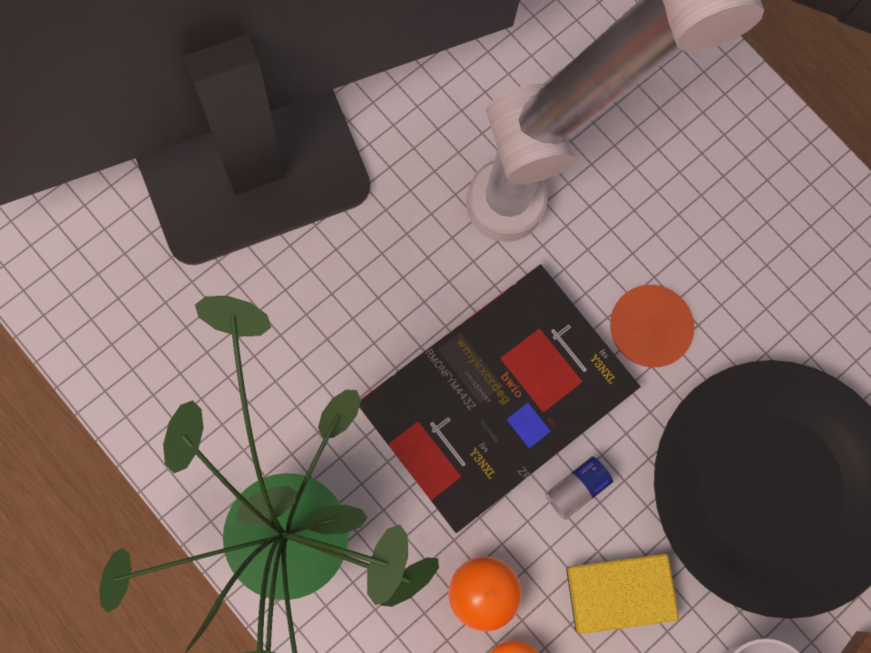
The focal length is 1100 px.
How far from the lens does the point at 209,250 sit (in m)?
1.13

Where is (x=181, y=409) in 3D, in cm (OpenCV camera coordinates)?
(-18.2, 5.9, 78.4)

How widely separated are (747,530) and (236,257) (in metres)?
0.59

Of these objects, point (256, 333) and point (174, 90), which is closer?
point (256, 333)

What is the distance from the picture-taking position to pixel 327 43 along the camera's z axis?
96.2 centimetres

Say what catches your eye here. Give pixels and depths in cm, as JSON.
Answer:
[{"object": "book", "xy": [497, 397], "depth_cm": 110.1}, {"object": "sponge", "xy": [621, 593], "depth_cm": 106.1}]

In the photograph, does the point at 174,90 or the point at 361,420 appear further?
the point at 361,420

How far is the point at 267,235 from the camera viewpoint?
1.14 m

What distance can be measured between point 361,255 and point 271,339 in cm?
12.8

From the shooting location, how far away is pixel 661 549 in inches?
43.18

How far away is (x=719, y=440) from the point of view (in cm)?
112.0

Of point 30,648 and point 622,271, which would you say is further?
point 30,648

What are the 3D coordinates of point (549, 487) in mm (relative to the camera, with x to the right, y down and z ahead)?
(114, 162, 1104)

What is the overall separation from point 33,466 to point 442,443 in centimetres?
102.6

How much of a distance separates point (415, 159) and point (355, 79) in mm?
143

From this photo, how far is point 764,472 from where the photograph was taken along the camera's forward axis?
1.11 m

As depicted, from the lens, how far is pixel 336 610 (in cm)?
106.7

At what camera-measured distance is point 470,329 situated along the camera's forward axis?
3.658 ft
